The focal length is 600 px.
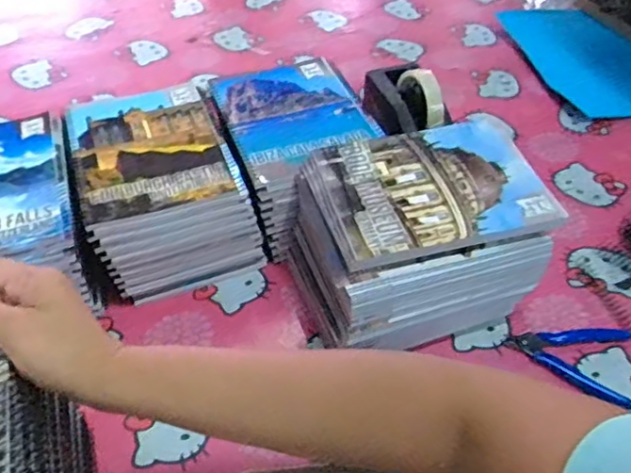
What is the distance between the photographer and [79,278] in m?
0.574

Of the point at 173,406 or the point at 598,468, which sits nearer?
the point at 598,468

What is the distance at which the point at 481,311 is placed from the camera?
581mm

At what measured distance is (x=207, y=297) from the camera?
0.639m

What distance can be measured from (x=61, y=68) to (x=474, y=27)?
2.260ft

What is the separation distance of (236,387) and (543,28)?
983 mm

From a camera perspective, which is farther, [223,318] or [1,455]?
[223,318]

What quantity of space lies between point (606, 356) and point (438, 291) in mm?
201

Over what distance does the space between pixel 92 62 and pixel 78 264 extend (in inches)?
20.34

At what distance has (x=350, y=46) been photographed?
1.021m

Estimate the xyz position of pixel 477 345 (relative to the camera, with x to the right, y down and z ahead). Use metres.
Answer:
(0.163, 0.110, 0.609)

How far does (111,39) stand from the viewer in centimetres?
101.1

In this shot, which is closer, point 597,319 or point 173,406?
point 173,406

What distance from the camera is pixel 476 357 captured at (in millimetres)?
606

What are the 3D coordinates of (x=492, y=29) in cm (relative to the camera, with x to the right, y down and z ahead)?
(30.3, -35.5, 103.5)

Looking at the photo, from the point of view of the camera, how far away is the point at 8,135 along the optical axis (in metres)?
0.639

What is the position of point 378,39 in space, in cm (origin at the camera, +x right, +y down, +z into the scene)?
(10.8, -34.1, 104.1)

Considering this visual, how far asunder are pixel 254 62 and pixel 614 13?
2.238ft

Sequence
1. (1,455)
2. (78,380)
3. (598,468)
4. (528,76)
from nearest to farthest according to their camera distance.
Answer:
1. (598,468)
2. (1,455)
3. (78,380)
4. (528,76)

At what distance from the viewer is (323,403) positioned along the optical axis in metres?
0.365

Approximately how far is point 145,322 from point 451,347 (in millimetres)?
314

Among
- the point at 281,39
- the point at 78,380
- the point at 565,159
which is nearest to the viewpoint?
the point at 78,380

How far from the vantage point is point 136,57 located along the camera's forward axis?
968 millimetres
